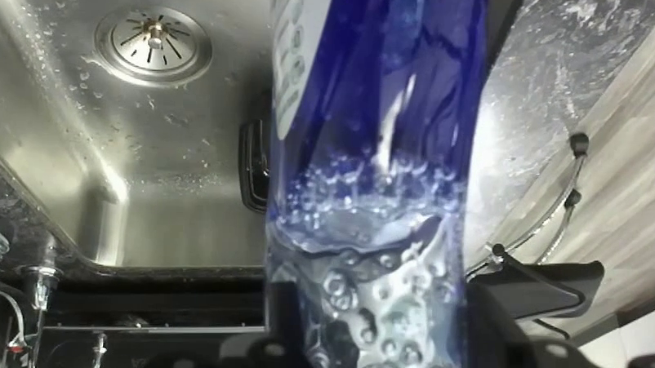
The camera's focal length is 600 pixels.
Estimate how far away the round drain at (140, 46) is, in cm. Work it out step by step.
Actual size ~ 11.2 cm
Endpoints: (96, 46), (210, 46)
Size in the image = 210 - 96 = 114 px
Distance = focal length * actual size / size in the image = 600 * 11.2 / 114 = 58.9 cm
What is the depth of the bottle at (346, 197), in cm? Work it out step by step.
Actual size ~ 5.1 cm
Endpoints: (268, 196), (464, 200)
Size in the image = sqrt((464 - 268)**2 + (200 - 196)**2) = 196 px
Distance = focal length * actual size / size in the image = 600 * 5.1 / 196 = 15.6 cm
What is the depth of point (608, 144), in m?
2.149
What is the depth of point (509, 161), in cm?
51.1
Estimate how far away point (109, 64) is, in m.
0.623
